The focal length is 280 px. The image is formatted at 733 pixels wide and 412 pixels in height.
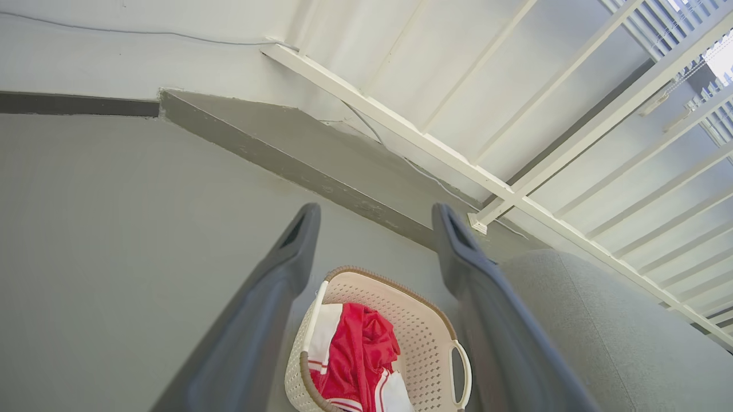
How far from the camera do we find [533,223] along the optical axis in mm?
1219

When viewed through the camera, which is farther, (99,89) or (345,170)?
(345,170)

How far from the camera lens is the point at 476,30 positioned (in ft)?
2.739

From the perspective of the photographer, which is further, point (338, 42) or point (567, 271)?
point (338, 42)

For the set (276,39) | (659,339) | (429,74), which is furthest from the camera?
(429,74)

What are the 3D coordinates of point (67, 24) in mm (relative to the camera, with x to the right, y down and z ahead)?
(-508, -296, 441)

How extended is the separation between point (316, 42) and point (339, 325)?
69.6cm

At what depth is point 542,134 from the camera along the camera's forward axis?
101.7 centimetres

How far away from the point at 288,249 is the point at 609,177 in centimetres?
112.6

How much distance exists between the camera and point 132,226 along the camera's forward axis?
48.3cm

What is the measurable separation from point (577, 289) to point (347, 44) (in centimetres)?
82.3

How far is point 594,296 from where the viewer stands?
1.705ft

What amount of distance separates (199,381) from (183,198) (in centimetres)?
62.1

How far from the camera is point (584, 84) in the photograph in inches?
35.14

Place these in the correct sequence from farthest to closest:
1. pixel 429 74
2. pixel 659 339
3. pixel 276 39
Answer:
1. pixel 429 74
2. pixel 276 39
3. pixel 659 339

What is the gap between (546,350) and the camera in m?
0.055

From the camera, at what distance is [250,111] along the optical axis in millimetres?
752

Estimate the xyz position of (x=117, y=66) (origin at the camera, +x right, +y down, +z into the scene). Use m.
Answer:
(-0.495, -0.263, 0.536)

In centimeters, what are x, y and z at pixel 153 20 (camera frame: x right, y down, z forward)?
(-40.0, -33.6, 50.9)

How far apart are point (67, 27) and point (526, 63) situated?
1117 mm

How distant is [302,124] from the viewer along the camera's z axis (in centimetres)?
85.1

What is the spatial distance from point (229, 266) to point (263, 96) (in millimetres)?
498

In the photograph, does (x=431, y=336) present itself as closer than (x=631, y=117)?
Yes
